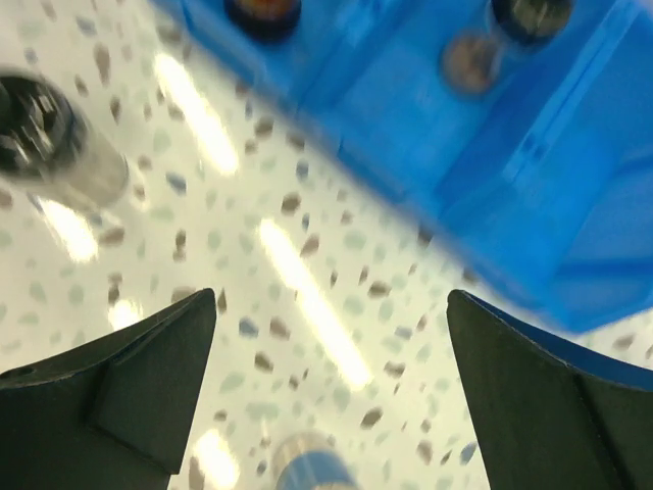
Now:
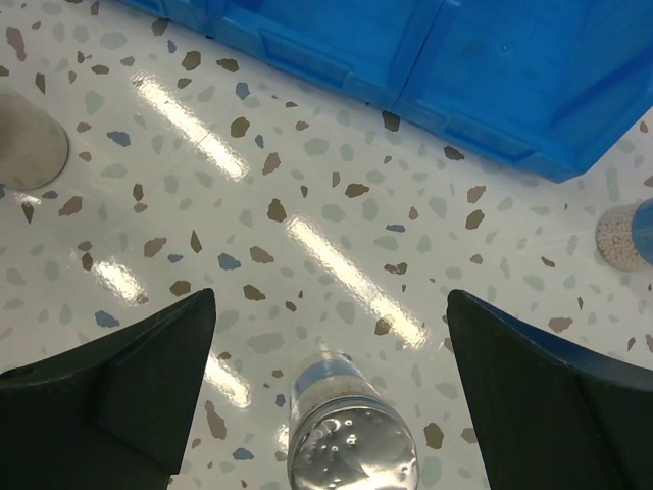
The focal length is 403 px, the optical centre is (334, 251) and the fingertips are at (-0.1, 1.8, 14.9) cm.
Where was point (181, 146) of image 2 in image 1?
[232, 207]
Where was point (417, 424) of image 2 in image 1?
out of view
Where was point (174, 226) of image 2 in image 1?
[206, 281]
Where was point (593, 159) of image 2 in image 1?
[587, 329]
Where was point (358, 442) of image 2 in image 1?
out of view
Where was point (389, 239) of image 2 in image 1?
[395, 341]
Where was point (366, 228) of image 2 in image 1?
[378, 326]
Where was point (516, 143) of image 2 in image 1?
[525, 292]
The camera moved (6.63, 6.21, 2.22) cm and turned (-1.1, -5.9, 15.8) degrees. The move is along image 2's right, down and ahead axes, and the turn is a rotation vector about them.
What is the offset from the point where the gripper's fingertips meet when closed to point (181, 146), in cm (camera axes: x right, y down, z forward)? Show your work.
In image 1: (232, 207)
Lens distortion: small
With the camera's turn undone = (232, 207) rotated by (1.1, 5.9, -15.8) degrees = (266, 224)
Shift in x = 266 - 181 = 85 px
Pixels from centre = 266 - 334 = -68 px
Depth = (focal length * move right - pixels from centre * move ahead) / shift = (403 * 6.63 - (-68) * 2.22) / 85 = (2671.89 - (-150.96)) / 85 = 2822.85 / 85 = 33.2 cm
Right of the camera ~ -12.8 cm
Down from the camera ~ -8.7 cm
Offset = (right, down, depth) - fingertips = (-12.8, -8.7, 33.2) - (-0.1, 1.8, 14.9) = (-12.7, -10.5, 18.3) cm
Between the fingers? no
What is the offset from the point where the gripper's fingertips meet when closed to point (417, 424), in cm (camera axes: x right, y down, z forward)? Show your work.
In image 1: out of view, so can't triangulate
Depth by eye ~ 32.3 cm
Right of the camera = (x - centre x) * depth / focal length = (417 - 334) * 32.3 / 403 = 6.7 cm
Down from the camera = (y - centre y) * depth / focal length = (424 - 251) * 32.3 / 403 = 13.9 cm
Offset = (right, down, depth) - fingertips = (6.7, 13.9, 32.3) - (-0.1, 1.8, 14.9) = (6.8, 12.1, 17.4) cm
Between the fingers? no
